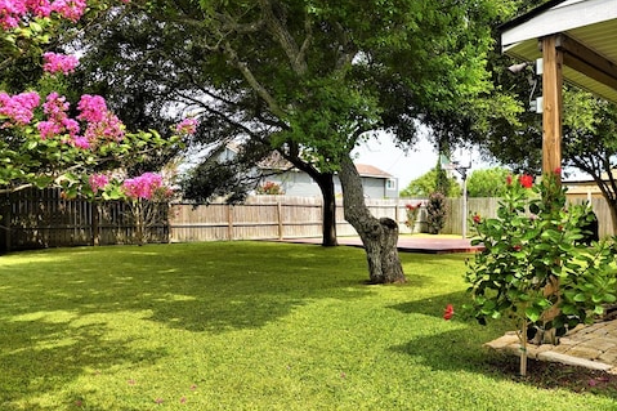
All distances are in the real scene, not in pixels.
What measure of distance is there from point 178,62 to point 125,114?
1.43 m

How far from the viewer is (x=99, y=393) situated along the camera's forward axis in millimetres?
3255

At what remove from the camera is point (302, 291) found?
7035 mm

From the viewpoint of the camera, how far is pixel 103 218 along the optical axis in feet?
50.4

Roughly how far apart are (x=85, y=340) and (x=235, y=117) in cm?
894

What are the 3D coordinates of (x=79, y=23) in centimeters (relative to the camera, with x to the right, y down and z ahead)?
(-294, -233, 668)

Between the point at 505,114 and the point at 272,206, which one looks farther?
the point at 272,206

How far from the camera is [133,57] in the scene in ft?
30.6

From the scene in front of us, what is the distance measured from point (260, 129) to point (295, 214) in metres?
6.93

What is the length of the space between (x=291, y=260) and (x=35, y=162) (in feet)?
29.1

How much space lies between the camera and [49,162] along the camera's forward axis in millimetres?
2590

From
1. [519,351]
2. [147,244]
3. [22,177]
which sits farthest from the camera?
[147,244]

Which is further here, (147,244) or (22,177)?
(147,244)

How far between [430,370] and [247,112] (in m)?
9.74

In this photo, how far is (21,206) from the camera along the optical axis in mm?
13741

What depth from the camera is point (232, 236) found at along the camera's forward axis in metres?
18.1

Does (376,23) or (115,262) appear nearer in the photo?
(376,23)

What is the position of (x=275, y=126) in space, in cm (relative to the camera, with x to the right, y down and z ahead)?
(-83, -196, 1269)

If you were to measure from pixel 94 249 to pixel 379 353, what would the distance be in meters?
11.9

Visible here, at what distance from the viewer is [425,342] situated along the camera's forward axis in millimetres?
4342

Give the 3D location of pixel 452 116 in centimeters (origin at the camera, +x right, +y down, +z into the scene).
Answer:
(288, -176, 992)

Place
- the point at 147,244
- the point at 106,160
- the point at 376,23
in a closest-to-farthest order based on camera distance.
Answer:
the point at 106,160 → the point at 376,23 → the point at 147,244

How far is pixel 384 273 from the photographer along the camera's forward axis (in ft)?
25.4
